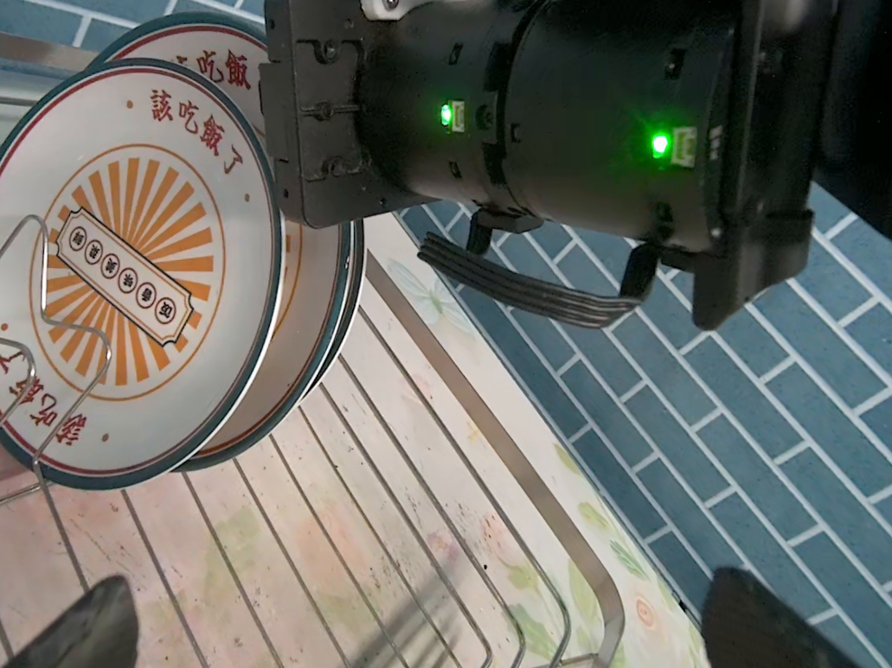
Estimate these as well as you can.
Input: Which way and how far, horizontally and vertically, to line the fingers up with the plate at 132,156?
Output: Relative to where the gripper currently aims, the plate at 132,156 lies 13.4 cm left and 0.4 cm up.
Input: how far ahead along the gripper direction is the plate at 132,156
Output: The fingertips would draw level with the plate at 132,156 after a forward move of 21.2 cm.
